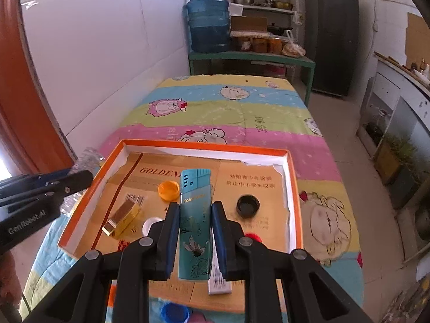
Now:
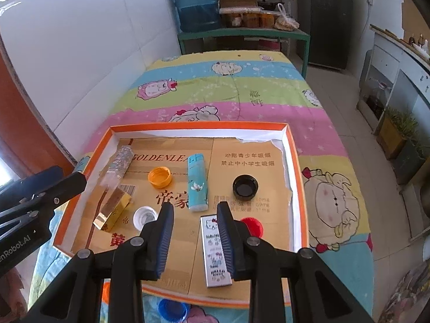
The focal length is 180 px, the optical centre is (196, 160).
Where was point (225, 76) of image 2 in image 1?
[233, 100]
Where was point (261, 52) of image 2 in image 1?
[267, 79]
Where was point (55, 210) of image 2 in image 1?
[61, 211]
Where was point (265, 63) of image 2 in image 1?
[270, 90]
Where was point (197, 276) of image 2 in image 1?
[200, 283]
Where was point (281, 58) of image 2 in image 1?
[286, 85]
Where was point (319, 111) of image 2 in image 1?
[319, 139]
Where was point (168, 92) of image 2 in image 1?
[178, 111]
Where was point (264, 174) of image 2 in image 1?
[265, 195]
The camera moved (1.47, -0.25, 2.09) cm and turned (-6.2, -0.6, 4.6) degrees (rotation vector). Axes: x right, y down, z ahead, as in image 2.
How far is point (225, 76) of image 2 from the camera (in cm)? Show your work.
In image 1: (233, 100)
Lens distortion: too large to triangulate
Estimated depth ~ 42.2 cm
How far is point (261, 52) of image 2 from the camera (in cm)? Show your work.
In image 1: (267, 79)
Lens distortion: too large to triangulate
Estimated depth ~ 53.1 cm
